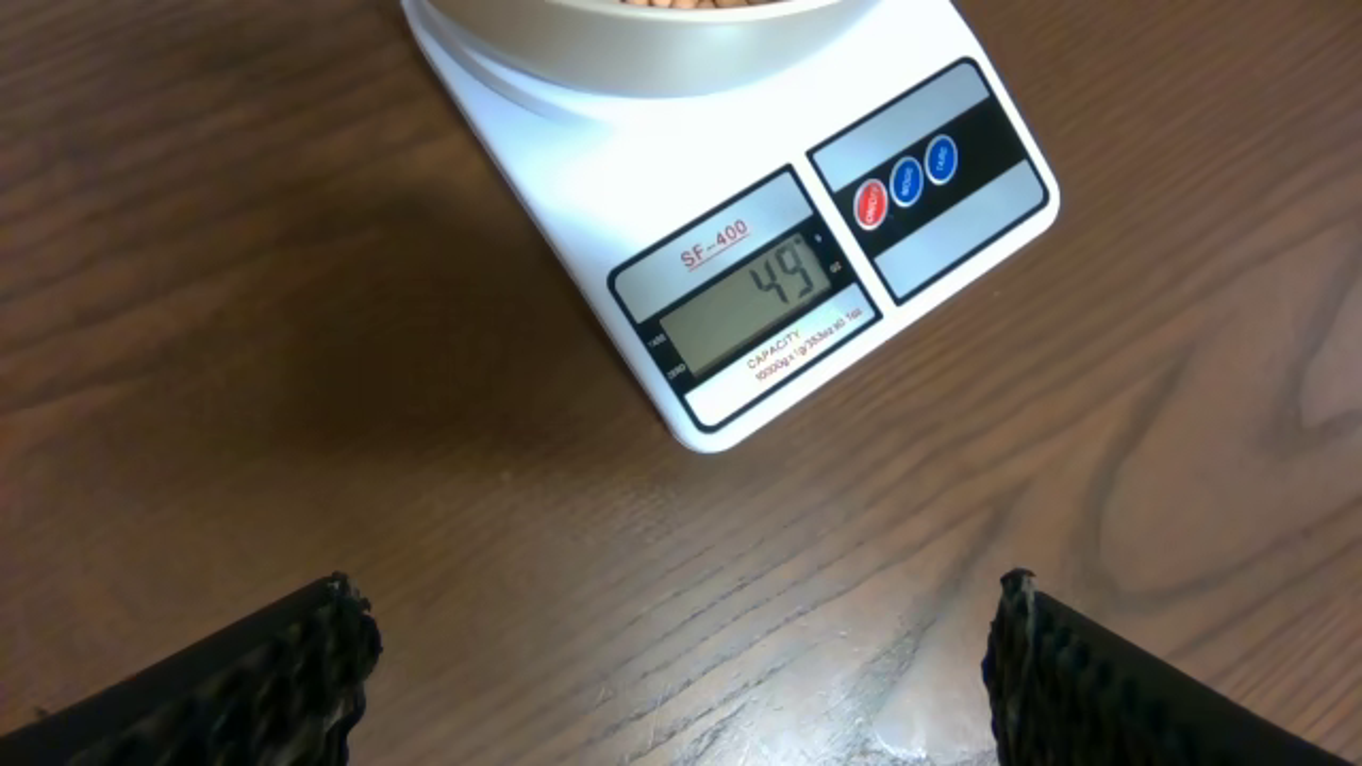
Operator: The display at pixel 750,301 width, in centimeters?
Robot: It's about 2.0 cm across.
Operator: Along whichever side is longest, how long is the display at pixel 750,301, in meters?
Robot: I'd say 0.052 m.
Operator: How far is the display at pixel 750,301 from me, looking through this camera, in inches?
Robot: The camera is 8.1 in from the display at pixel 750,301.
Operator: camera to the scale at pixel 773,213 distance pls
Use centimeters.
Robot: The depth is 20.8 cm.
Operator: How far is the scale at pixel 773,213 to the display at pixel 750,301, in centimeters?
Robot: roughly 2.8 cm
